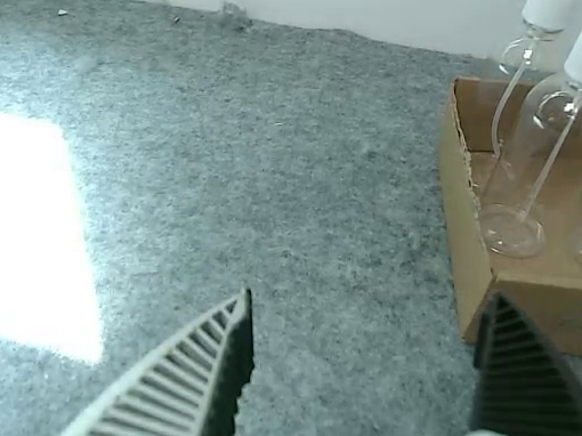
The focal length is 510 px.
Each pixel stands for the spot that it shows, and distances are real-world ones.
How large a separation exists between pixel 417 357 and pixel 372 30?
317 mm

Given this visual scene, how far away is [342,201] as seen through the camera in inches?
12.28

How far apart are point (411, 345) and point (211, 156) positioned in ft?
0.58

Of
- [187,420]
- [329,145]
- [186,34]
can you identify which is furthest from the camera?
[186,34]

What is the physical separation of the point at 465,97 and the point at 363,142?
0.237ft

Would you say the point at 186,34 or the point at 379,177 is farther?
the point at 186,34

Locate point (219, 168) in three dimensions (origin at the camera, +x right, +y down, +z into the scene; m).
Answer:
(-0.046, -0.032, 0.330)

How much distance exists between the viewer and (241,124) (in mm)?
364

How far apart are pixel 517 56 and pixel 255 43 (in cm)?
24.4

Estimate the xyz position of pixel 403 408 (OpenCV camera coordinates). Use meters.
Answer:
(0.049, 0.082, 0.223)

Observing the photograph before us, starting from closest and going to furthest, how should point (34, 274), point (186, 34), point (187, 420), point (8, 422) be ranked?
point (187, 420), point (8, 422), point (34, 274), point (186, 34)

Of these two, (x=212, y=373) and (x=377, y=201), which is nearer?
(x=212, y=373)

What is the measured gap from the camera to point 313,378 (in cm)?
23.2

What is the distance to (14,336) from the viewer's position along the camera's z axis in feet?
0.80

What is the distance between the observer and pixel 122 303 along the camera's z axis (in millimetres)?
258

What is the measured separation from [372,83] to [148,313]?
253 mm

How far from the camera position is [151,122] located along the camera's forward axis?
1.188 feet

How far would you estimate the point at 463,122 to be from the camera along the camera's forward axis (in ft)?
1.07

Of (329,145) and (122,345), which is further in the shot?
(329,145)

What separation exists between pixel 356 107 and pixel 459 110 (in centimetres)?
8.4

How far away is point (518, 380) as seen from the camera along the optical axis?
9.1 cm

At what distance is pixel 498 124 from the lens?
31.1 centimetres

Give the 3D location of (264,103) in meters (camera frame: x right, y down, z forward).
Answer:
(-0.020, -0.085, 0.382)
